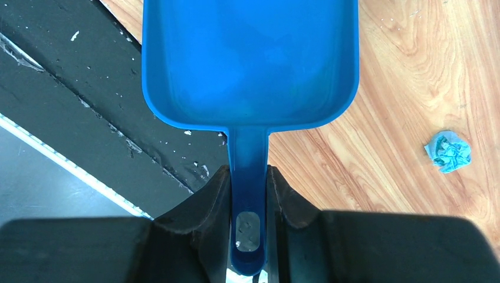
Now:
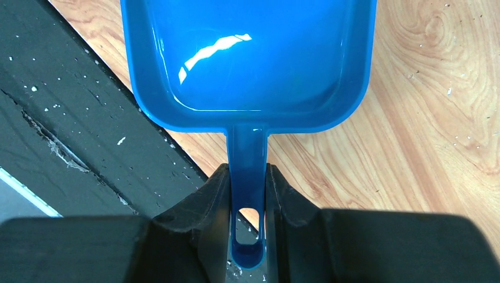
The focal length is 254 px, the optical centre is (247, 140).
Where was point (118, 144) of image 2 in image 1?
[72, 39]
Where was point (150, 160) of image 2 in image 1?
[108, 56]
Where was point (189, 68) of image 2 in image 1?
out of view
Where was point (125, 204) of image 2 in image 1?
[88, 106]
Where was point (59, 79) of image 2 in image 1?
out of view
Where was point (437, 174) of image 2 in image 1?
[369, 57]
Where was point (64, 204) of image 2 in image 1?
[21, 112]
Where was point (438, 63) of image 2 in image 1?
out of view
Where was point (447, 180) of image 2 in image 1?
[377, 63]
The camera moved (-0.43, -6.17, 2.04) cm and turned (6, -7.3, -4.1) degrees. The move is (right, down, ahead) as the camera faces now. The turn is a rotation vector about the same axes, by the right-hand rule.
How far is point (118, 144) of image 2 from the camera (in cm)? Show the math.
In image 1: (72, 39)
Lens distortion: small
Without the rotation = (72, 39) rotated by (-6, 7.3, 4.1) degrees = (127, 65)
Parallax in y = 65 - 144 = -79 px
Pixels from centre = 65 - 140 = -75 px
Depth = (focal length · move down - pixels from centre · move ahead) / parallax = (254 · (-6.17) - (-75) · 2.04) / (-79) = (-1567.18 - (-153)) / (-79) = -1414.18 / (-79) = 17.9 cm
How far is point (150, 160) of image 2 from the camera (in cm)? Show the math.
In image 1: (108, 56)
Lens distortion: small
Without the rotation = (108, 56) rotated by (-6, 7.3, 4.1) degrees = (156, 81)
Parallax in y = 81 - 160 = -79 px
Pixels from centre = 81 - 140 = -59 px
Depth = (focal length · move down - pixels from centre · move ahead) / parallax = (254 · (-6.17) - (-59) · 2.04) / (-79) = (-1567.18 - (-120.36)) / (-79) = -1446.82 / (-79) = 18.3 cm
